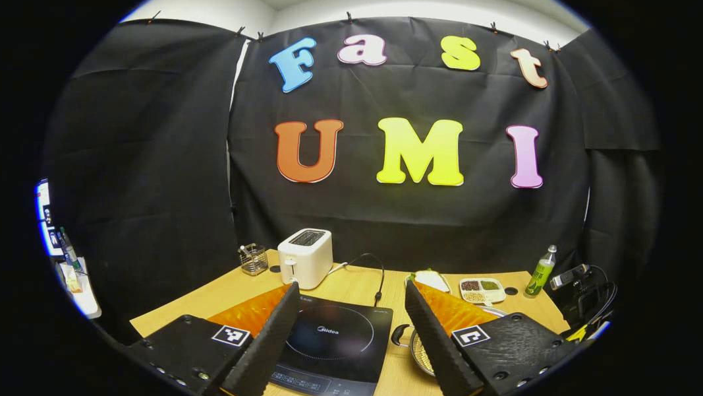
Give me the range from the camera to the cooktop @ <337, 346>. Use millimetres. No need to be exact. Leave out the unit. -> 313
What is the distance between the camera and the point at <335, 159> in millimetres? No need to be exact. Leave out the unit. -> 803
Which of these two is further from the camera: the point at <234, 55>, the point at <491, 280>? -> point at <234, 55>
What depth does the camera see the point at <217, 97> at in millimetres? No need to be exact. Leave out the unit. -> 740
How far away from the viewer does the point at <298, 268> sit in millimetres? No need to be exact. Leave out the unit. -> 550
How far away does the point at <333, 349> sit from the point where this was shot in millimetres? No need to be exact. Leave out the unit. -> 305
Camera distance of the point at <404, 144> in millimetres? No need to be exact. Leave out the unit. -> 754
